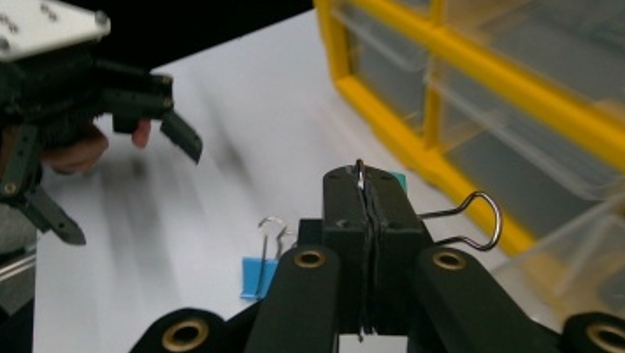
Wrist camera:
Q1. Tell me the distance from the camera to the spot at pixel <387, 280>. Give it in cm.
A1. 7.8

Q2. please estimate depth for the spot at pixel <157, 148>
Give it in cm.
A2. 37.5

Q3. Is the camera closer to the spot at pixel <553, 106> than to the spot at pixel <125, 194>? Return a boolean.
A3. True

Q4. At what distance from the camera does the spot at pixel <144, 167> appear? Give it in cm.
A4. 36.0

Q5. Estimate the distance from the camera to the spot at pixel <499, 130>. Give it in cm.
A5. 18.6

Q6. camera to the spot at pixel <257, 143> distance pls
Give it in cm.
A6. 35.7

